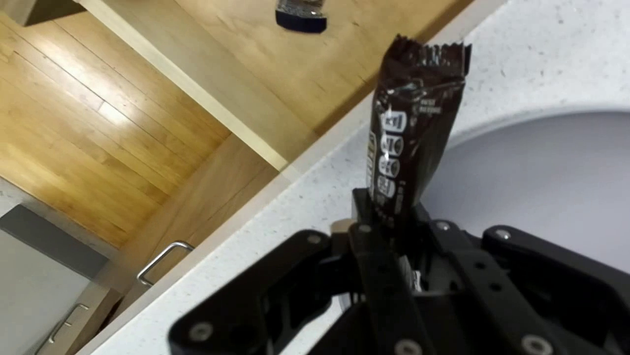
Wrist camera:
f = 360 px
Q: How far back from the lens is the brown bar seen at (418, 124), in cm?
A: 11.5
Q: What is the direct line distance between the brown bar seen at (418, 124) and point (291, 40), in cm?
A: 25.9
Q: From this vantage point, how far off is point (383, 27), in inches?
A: 12.8
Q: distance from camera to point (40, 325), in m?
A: 1.363
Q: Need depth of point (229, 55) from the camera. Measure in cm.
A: 34.5
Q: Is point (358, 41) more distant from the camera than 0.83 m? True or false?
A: false
